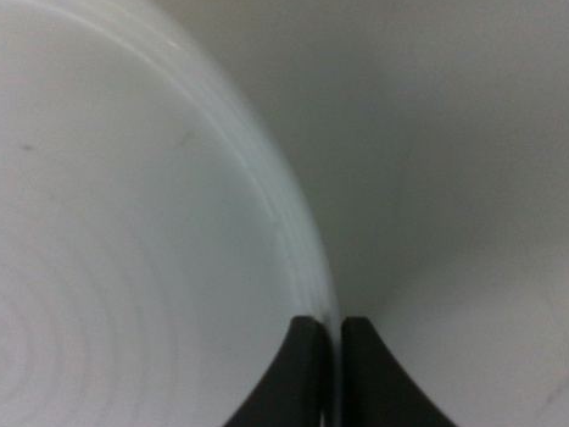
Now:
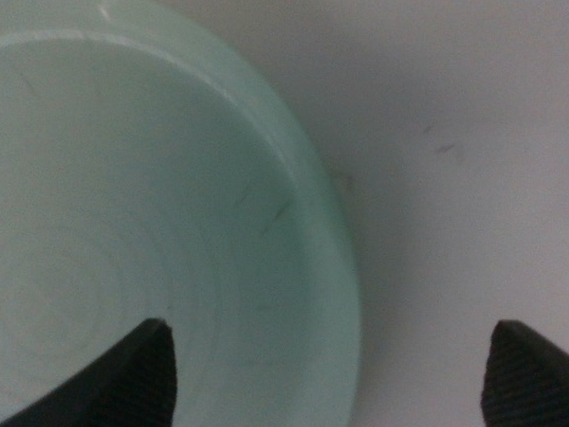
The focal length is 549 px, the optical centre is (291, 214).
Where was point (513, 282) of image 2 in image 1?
out of view
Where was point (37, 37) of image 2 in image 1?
out of view
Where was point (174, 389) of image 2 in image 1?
on the gripper
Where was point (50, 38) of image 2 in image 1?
out of view
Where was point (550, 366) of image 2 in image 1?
on the gripper
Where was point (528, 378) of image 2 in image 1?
on the gripper
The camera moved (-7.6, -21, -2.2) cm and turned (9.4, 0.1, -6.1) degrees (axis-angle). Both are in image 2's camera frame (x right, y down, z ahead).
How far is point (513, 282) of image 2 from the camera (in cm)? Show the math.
Same point in image 1: out of view, so can't triangulate
Depth: about 14.8 cm
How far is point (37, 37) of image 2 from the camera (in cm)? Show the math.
Same point in image 1: out of view, so can't triangulate
Depth: about 16.9 cm
